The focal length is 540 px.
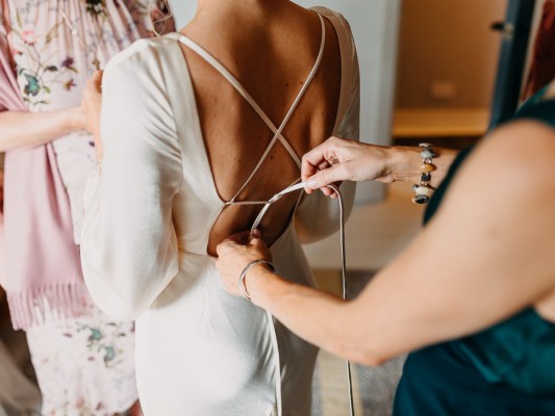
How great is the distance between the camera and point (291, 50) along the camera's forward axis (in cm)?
75

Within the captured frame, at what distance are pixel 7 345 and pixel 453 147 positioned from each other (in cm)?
291

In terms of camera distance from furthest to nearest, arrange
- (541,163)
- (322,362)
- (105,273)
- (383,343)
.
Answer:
1. (322,362)
2. (105,273)
3. (383,343)
4. (541,163)

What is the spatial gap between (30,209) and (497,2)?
320cm

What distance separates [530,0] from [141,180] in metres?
2.30

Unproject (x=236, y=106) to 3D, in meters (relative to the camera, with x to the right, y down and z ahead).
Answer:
(-0.05, -0.13, 0.70)

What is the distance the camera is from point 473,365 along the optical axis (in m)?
0.61

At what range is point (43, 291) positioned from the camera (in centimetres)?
113

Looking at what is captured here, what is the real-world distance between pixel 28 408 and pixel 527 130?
4.50 feet

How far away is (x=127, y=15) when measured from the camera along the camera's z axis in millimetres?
1055

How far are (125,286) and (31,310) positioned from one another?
50 centimetres

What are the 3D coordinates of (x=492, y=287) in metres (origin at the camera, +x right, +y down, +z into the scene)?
(0.15, 0.06, 0.39)

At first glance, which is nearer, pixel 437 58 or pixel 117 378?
pixel 117 378

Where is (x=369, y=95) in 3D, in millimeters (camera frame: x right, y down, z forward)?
(383, -473, 2266)

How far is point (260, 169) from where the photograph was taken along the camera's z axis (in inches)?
30.8

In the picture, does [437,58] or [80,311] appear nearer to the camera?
[80,311]

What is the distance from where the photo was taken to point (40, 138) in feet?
3.34

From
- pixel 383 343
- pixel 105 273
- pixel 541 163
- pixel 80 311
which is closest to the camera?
pixel 541 163

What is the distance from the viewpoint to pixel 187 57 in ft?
2.13

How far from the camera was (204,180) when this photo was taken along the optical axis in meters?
0.71

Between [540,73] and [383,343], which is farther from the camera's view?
[540,73]

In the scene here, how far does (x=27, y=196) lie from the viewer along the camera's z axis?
106 cm

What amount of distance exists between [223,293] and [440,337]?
0.46 meters
